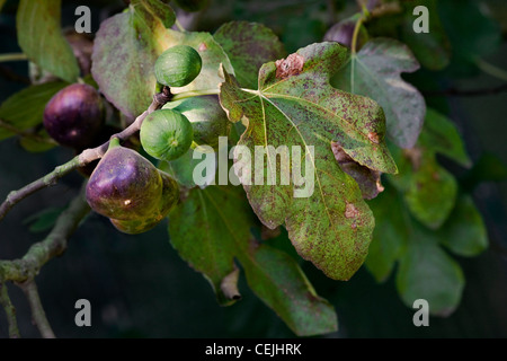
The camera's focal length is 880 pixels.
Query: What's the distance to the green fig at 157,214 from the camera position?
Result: 53.5 centimeters
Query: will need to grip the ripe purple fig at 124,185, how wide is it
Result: 4.2 centimeters
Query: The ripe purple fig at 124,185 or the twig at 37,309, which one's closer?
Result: the ripe purple fig
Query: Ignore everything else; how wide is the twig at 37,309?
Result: 0.8 centimeters
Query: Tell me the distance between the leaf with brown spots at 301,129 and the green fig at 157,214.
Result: 10.3 centimeters
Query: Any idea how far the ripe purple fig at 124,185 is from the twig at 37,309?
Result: 16.9 centimeters
